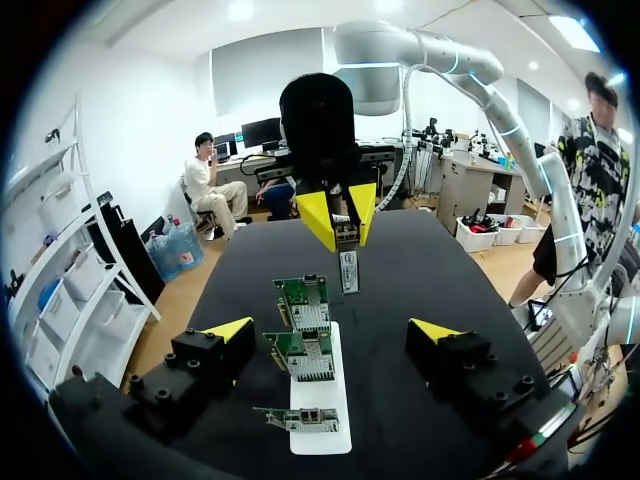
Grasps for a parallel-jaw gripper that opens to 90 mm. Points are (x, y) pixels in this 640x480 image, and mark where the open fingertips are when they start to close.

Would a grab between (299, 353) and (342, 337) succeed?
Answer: No

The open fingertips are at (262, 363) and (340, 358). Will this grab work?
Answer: No

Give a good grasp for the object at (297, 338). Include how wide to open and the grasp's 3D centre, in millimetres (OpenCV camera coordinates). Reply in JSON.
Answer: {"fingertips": [[263, 350], [338, 344]], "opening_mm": 79, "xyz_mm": [-30, 107, 197]}

